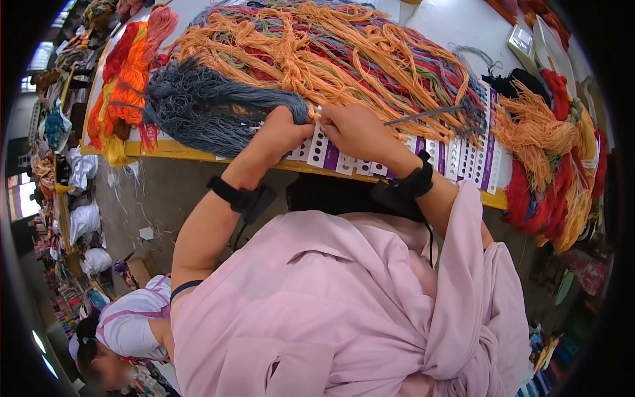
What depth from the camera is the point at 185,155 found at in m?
0.401

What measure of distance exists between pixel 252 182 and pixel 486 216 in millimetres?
506

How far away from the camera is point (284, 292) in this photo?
0.203 m

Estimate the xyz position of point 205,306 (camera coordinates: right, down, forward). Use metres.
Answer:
(-0.127, 0.129, 0.198)

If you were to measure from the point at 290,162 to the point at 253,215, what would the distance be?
0.116m

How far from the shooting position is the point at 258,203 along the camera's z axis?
0.326 m

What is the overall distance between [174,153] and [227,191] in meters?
0.277

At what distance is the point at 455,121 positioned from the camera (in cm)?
29.4

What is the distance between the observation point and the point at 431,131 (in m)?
0.315

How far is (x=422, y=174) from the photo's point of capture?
0.793ft

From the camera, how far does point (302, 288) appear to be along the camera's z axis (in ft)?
0.671

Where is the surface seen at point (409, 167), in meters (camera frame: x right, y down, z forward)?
(0.132, -0.045, 0.249)

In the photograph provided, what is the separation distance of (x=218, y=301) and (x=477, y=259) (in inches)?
11.39

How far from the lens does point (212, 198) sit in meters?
0.264

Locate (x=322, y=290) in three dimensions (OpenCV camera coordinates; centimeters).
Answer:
(1.2, 9.3, 19.6)

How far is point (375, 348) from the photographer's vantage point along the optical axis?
4.58 inches
